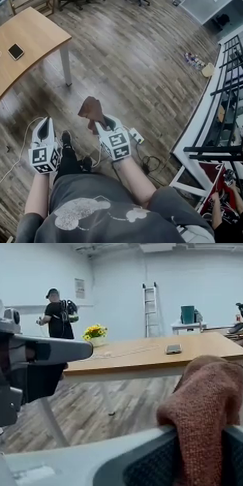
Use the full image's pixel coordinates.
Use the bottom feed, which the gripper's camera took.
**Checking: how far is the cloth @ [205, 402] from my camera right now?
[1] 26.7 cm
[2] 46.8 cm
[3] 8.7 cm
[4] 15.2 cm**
[3] 8.7 cm

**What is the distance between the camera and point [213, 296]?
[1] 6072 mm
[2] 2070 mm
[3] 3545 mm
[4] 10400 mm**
[3] 3545 mm

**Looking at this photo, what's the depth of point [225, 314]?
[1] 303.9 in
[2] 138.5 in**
[2] 138.5 in

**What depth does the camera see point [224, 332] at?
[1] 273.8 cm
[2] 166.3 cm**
[2] 166.3 cm

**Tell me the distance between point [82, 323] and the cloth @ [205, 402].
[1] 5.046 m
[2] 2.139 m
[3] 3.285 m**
[1] 5.046 m

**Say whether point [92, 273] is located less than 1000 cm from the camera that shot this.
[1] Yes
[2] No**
[1] Yes

